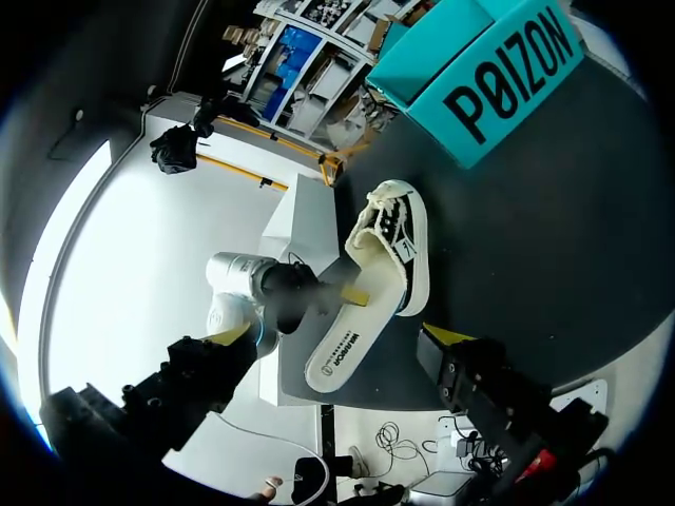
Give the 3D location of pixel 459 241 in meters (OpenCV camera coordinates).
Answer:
(0.180, -0.014, 0.296)

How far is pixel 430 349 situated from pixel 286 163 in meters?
2.466

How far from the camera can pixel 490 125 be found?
0.755ft

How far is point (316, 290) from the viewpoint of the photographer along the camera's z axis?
13.76 inches

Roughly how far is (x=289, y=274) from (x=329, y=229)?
0.995ft

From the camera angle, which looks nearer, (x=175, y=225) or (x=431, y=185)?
(x=431, y=185)

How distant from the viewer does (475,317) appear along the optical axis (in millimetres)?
241

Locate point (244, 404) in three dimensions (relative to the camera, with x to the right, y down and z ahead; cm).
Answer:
(-67.5, 109.9, 120.7)

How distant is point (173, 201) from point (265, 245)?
4.120 feet

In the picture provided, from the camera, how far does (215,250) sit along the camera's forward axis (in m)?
1.548

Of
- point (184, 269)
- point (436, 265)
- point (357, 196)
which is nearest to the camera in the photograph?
point (436, 265)

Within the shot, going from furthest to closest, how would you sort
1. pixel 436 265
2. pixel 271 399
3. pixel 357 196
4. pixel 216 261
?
pixel 271 399, pixel 357 196, pixel 216 261, pixel 436 265

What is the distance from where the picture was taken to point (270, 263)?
406 millimetres

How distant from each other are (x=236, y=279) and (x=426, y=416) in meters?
1.158

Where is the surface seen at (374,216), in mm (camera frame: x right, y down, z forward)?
(67, -63, 398)

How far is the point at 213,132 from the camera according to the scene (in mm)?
1758

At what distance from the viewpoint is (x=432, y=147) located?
1.280 ft

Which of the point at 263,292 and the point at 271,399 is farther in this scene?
the point at 271,399

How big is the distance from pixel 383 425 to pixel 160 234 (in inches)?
82.48

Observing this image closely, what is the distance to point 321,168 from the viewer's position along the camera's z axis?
2439mm

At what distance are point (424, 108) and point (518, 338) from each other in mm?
303

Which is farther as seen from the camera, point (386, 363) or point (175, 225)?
point (175, 225)

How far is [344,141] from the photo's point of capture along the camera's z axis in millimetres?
2447
